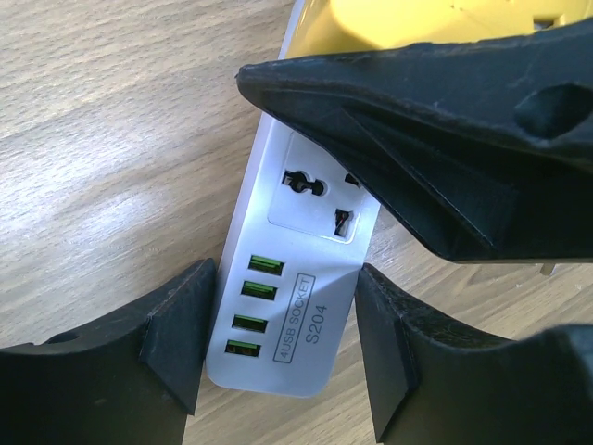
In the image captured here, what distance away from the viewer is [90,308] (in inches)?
5.55

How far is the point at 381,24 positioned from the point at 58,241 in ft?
0.434

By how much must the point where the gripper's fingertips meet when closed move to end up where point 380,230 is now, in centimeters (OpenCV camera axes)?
(4.4, -1.5, 2.3)

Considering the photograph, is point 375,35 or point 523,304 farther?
point 523,304

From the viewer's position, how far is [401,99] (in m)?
0.069

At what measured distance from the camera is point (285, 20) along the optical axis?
0.150 meters

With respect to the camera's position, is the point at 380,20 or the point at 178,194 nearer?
the point at 380,20

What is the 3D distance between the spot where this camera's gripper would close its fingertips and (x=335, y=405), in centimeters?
7.9

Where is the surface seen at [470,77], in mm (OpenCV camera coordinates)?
(29, -25, 61)

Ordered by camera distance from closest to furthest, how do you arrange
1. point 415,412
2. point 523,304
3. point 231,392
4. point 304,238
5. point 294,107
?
point 415,412 < point 294,107 < point 304,238 < point 231,392 < point 523,304

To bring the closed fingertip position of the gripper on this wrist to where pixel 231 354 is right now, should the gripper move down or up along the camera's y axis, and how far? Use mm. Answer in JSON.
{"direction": "down", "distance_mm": 28}

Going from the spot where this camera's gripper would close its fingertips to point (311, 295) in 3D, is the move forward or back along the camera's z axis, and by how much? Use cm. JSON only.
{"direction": "back", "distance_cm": 2.0}

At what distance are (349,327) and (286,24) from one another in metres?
0.138

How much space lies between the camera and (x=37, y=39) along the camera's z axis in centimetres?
12.7

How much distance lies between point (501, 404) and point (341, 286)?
0.085 meters

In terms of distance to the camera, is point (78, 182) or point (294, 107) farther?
point (78, 182)

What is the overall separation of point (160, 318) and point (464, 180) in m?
0.081

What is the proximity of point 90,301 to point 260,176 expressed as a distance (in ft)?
0.280

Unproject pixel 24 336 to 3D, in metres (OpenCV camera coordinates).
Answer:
(-0.104, 0.041, 0.136)

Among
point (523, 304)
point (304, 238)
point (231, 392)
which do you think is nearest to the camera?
point (304, 238)

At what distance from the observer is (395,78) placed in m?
0.072

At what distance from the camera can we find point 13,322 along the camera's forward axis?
0.134 metres

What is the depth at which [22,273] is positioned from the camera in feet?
0.437

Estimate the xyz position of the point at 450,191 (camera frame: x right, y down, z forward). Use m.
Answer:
(0.036, -0.009, 0.087)

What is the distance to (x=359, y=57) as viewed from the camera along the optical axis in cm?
7.9

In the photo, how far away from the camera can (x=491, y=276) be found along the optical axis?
0.637ft

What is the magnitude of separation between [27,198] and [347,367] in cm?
15.3
